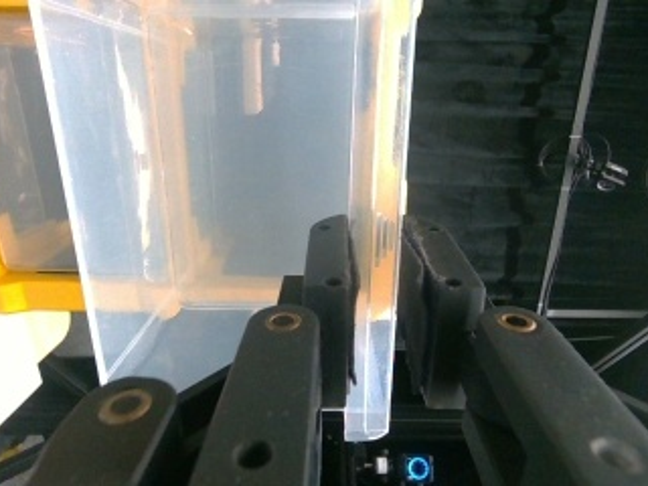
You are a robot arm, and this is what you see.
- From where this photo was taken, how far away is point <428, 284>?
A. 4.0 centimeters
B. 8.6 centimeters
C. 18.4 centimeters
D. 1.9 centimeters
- B
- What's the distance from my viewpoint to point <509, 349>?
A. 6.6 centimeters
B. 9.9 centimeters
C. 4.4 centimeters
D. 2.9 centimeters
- A
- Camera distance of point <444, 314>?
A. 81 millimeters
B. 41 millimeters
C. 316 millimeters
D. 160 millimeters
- A
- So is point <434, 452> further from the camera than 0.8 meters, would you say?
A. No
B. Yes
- B
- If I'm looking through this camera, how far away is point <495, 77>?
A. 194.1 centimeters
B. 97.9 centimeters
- A
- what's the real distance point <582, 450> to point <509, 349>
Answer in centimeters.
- 1.9 centimeters
